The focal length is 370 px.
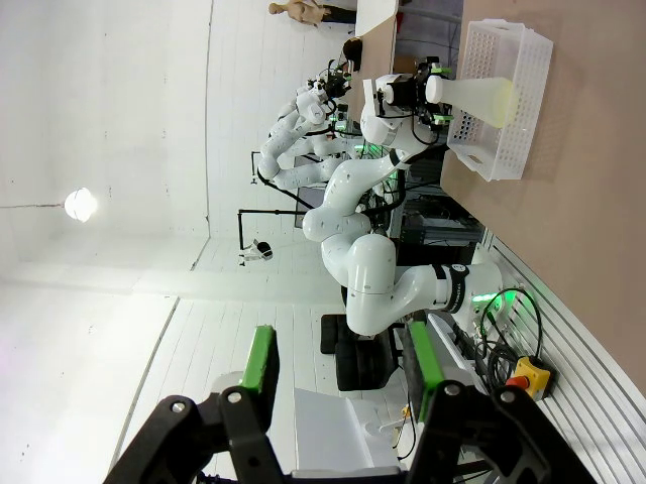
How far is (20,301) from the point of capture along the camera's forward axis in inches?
105.40

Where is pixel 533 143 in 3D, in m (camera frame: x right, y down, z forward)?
(0.370, -0.182, 0.560)

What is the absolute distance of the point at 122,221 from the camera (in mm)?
4070

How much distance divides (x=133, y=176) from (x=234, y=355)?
2.509 meters

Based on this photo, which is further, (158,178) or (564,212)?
(158,178)

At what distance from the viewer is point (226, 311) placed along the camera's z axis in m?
3.257

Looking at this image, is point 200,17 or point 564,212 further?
point 200,17

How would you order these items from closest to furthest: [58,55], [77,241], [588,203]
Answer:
[588,203] → [58,55] → [77,241]

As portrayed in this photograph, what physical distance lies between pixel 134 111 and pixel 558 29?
13.516 feet

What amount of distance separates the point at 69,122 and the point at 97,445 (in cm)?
353.5

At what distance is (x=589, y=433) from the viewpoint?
487 mm

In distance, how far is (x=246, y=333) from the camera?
3.055 meters

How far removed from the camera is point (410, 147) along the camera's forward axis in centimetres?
84.1

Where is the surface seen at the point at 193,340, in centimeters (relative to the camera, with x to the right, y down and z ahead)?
(-109.6, 78.2, 284.3)

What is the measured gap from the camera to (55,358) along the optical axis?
2.243 m

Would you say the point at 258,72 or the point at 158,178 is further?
the point at 158,178

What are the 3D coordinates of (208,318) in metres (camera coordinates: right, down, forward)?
(-1.046, 0.644, 3.127)

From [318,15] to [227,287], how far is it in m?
2.913

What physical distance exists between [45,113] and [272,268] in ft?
11.188

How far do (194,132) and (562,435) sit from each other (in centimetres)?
406.9

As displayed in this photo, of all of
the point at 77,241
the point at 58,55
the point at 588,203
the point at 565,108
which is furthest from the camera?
the point at 77,241

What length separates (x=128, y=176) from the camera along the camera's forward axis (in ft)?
12.571

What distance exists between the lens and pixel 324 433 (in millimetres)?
1184
